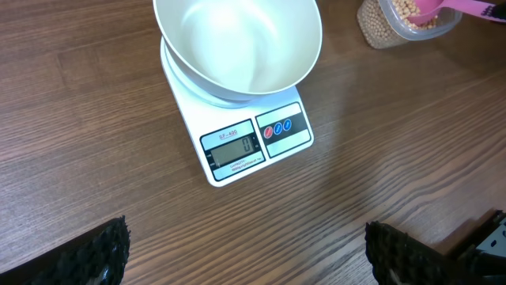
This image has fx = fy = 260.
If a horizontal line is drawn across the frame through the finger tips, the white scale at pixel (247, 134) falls above it.
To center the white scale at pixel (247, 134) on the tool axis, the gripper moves 0.8 centimeters to the left and 5.5 centimeters down.
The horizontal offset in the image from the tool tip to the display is 3.2 centimeters to the left.
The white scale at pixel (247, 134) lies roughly 21.8 centimeters from the fingertips.
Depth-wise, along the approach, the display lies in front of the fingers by 19.1 centimeters.
